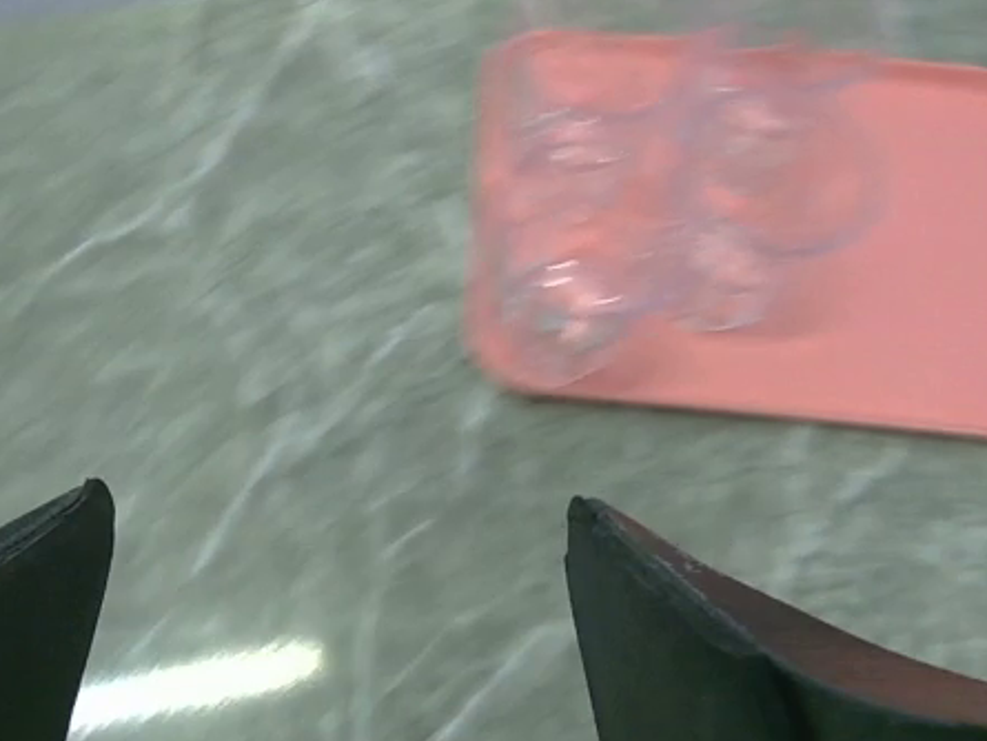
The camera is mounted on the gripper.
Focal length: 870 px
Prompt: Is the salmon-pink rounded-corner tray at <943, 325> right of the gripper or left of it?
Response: right

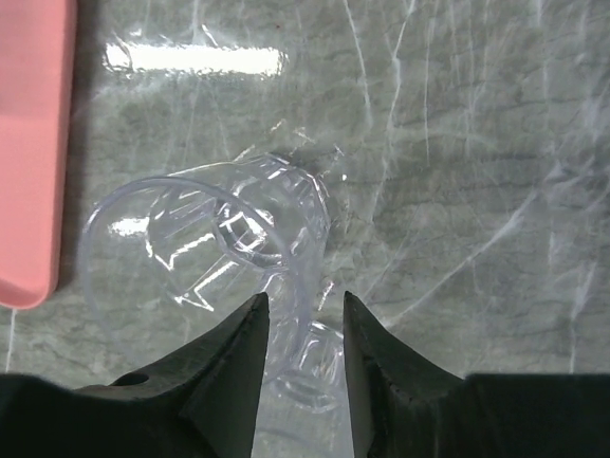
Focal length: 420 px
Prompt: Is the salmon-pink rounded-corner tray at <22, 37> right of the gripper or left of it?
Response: left

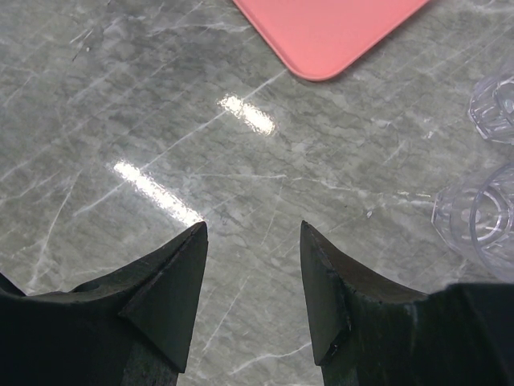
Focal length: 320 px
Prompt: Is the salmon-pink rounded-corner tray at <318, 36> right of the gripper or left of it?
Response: right

